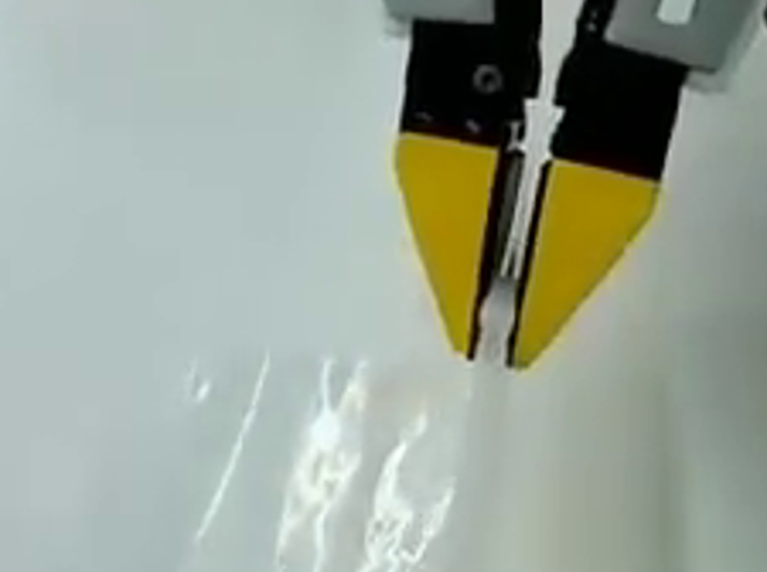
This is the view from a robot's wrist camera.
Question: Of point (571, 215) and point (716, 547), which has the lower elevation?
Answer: point (716, 547)

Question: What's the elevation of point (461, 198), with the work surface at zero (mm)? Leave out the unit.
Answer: 111

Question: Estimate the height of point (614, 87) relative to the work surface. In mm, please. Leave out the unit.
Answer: 128

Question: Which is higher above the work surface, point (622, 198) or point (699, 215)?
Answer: point (622, 198)

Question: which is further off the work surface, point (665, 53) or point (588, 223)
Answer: point (665, 53)

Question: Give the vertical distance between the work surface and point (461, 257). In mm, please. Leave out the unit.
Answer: 100

